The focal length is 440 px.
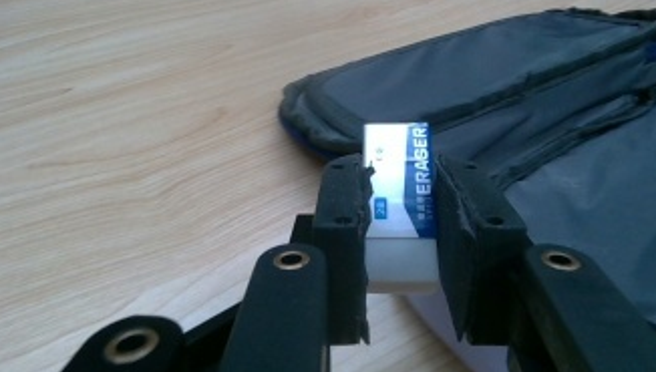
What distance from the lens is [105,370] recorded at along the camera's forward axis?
0.055 metres

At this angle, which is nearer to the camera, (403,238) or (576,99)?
(403,238)

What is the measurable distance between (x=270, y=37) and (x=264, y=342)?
0.274 metres

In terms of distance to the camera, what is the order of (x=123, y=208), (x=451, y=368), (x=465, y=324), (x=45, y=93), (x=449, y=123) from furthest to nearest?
(x=45, y=93) > (x=123, y=208) > (x=449, y=123) > (x=451, y=368) > (x=465, y=324)

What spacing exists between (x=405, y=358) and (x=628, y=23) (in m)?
0.217

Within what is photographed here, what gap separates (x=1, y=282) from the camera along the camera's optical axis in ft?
0.603

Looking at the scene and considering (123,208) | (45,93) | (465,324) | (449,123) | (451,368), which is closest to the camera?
(465,324)

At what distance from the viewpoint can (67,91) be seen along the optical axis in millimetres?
260

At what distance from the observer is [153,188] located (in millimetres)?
214

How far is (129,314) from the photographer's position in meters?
0.174

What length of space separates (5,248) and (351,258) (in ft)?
0.603

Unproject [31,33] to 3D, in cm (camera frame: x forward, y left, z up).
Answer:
(30.1, 19.9, 10.3)

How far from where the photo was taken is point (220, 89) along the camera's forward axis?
0.855ft

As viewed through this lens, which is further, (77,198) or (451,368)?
(77,198)

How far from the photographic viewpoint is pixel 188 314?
17.3cm

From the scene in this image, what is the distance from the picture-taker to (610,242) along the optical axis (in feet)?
0.584

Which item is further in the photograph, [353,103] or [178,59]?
[178,59]

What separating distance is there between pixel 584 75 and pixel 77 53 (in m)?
0.300

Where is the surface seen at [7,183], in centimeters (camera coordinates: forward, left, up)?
(21.7, 15.2, 0.1)

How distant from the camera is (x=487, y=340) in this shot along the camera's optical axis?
0.077 metres

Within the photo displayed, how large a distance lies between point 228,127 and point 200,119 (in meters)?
0.018

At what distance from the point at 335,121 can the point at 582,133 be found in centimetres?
13.0

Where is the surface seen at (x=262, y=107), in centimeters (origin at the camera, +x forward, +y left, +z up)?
(25.1, 3.7, 4.5)
